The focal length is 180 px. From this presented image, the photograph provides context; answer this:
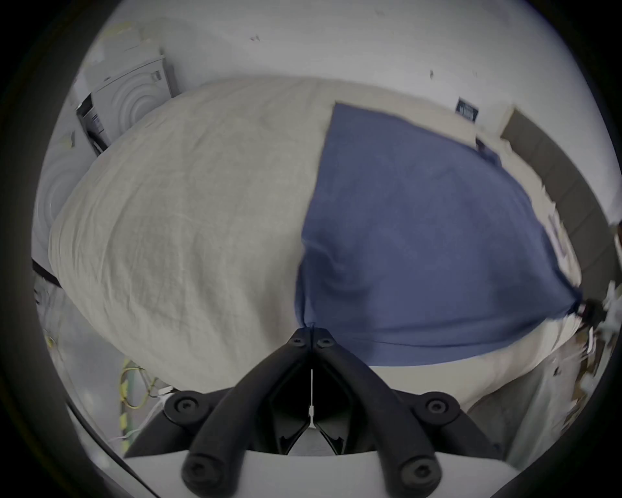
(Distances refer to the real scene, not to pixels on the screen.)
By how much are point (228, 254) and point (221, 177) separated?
0.123m

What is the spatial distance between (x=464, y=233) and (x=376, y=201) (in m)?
0.146

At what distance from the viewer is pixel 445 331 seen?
5.69 inches

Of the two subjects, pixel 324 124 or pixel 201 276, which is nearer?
pixel 201 276

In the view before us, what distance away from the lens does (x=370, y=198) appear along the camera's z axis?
215 millimetres

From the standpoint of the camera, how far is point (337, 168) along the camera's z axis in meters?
0.237

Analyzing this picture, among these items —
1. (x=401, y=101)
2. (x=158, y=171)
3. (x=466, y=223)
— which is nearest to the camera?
(x=466, y=223)

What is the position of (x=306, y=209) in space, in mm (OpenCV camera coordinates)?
(-5, -44, 200)

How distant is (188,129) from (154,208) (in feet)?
0.836

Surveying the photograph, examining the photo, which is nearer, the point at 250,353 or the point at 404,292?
the point at 250,353

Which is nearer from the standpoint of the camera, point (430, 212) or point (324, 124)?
point (430, 212)

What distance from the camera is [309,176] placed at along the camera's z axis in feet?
0.742

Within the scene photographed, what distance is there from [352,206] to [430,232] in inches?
4.14

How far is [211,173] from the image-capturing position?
0.743 ft

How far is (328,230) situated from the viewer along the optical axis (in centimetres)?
18.9

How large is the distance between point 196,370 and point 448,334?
0.818 ft

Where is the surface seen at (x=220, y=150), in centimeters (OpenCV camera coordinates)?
(-15.3, -16.6, 25.5)

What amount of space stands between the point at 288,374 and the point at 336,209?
0.172 metres

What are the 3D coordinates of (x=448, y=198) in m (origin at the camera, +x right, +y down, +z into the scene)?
(0.219, -0.082, 0.233)

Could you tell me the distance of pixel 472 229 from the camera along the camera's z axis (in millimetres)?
210

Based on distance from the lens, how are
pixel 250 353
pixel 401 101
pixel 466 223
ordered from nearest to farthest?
pixel 250 353
pixel 466 223
pixel 401 101

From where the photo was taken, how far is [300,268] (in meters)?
0.169

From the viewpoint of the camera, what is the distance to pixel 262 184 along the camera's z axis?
8.51 inches
